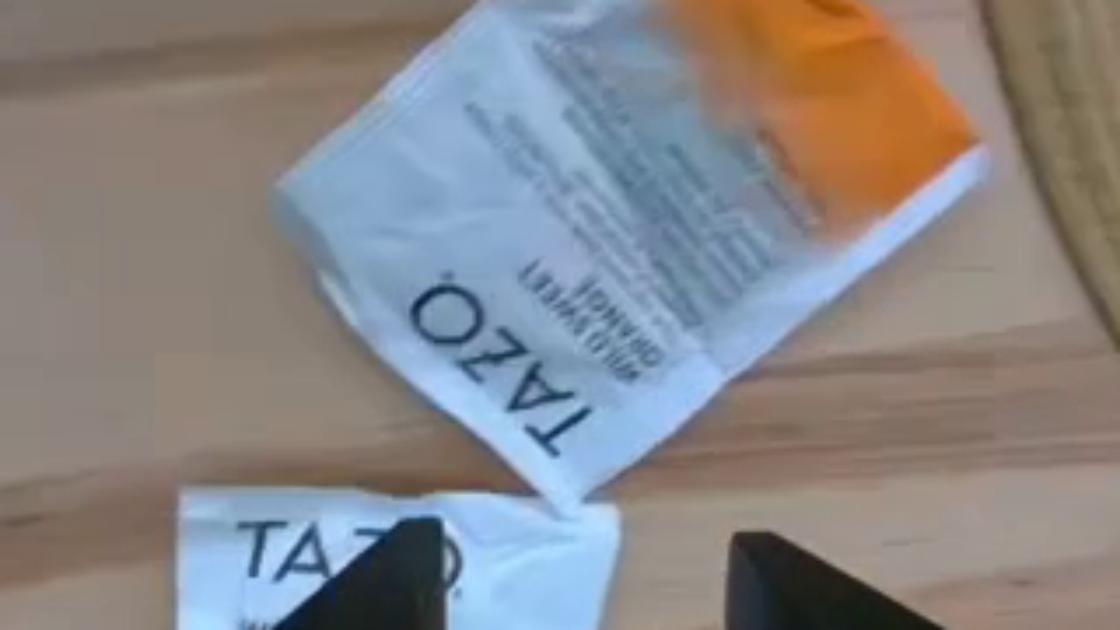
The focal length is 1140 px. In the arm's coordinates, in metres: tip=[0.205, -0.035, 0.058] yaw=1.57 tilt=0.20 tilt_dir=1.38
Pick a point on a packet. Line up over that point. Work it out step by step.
Packet: pixel (656, 152)
Going straight down, the gripper lands at: (493, 365)
Offset right in the image ≈ 0.022 m
Offset up in the image ≈ 0.030 m
Image right, in the arm's axes = (cos(yaw), sin(yaw)) = (cos(1.57), sin(1.57)) = (0.001, 1.000)
Image up, in the arm's axes = (-sin(yaw), cos(yaw)) = (-1.000, 0.001)
Move = offset right · image right + offset up · image up = 0.022 · (0.001, 1.000) + 0.030 · (-1.000, 0.001) = (-0.030, 0.022) m
Target = tip + move = (0.205, -0.035) + (-0.030, 0.022) = (0.175, -0.013) m
Length of the move = √((-0.030)² + 0.022²) = 0.037 m
Lined up before the move (within 0.02 m)? 0.037 ≥ 0.02, so no
